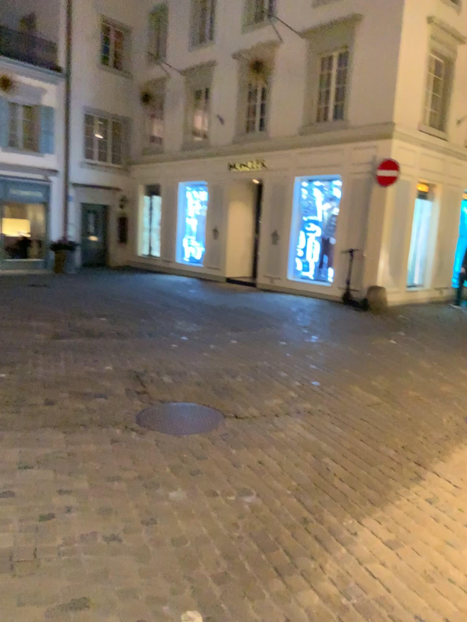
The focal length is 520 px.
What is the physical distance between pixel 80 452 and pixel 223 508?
1.18 m

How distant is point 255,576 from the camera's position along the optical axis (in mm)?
2297

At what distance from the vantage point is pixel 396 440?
3969 mm

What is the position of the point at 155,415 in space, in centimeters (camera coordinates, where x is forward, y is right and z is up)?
(432, -64, -92)

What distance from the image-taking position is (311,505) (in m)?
2.94

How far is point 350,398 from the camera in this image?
16.2ft

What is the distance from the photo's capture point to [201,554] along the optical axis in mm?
2428

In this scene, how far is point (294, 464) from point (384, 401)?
1.71m

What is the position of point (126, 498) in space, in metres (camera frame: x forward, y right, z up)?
(2.91, -0.59, -1.08)

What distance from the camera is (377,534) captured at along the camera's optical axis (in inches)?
105

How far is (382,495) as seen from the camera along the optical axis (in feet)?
10.1

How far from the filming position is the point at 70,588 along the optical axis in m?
2.17

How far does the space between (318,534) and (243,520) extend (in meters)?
0.39

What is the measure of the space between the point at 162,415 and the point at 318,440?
1.30 metres

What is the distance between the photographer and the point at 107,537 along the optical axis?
8.30 ft

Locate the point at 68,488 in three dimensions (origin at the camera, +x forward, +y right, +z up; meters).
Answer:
(2.99, -0.94, -1.06)
